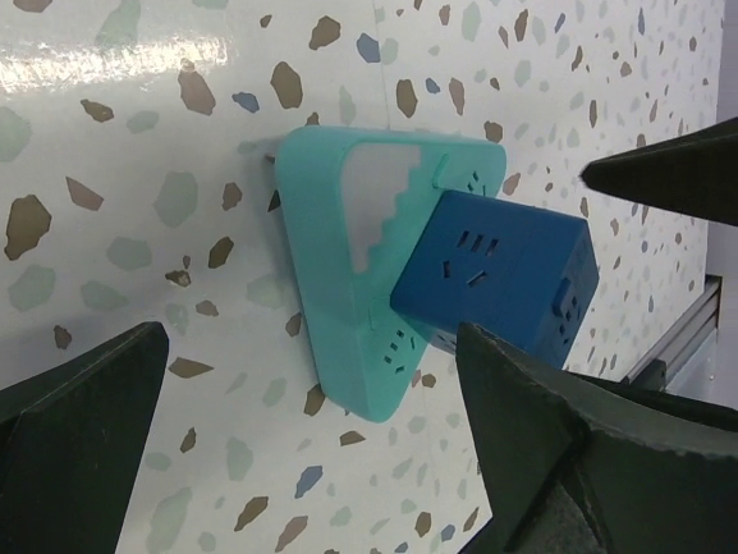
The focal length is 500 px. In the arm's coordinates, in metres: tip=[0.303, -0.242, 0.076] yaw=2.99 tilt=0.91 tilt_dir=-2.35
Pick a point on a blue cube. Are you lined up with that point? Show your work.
Blue cube: at (505, 266)
Going straight down, the gripper lands at: (214, 292)
Error right in the picture ≈ 0.083 m
Error up in the picture ≈ 0.013 m
Picture right, in the arm's axes = (cos(yaw), sin(yaw)) = (cos(2.99), sin(2.99)) = (-0.989, 0.151)
Picture up, in the arm's axes = (-sin(yaw), cos(yaw)) = (-0.151, -0.989)
Move = error right · picture right + error up · picture up = 0.083 · (-0.989, 0.151) + 0.013 · (-0.151, -0.989) = (-0.084, 0.000) m
Target = tip + move = (0.303, -0.242) + (-0.084, 0.000) = (0.219, -0.242) m
Length of the move = √((-0.084)² + 0.000²) = 0.084 m
Lined up (within 0.02 m)? 0.084 ≥ 0.02, so no
